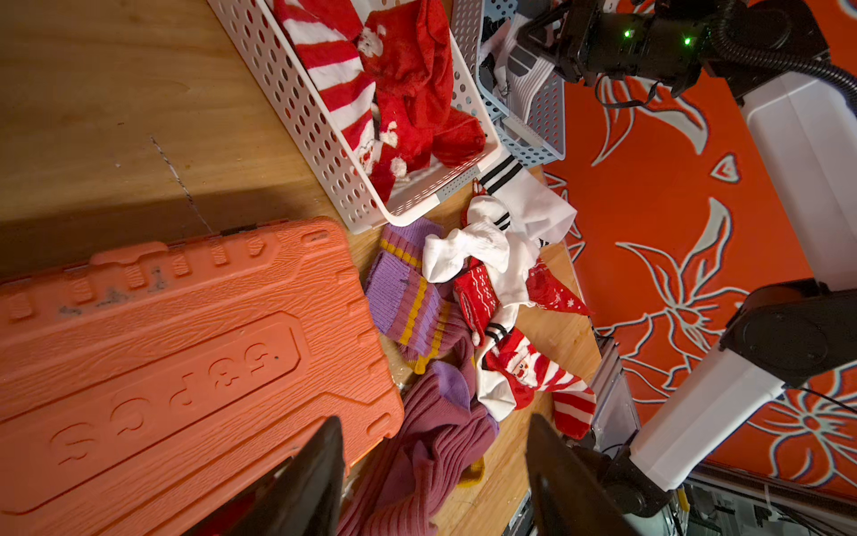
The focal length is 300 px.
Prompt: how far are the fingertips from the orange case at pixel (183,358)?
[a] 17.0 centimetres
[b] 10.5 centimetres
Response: a

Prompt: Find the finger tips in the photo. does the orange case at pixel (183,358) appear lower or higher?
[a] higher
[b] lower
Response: a

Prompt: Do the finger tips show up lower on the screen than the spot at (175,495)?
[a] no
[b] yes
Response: a

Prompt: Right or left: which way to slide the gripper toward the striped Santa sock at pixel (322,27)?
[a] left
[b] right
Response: a

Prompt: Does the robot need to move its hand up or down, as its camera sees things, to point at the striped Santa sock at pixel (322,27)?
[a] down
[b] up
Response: b

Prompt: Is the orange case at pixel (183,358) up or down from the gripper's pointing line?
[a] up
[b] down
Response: b

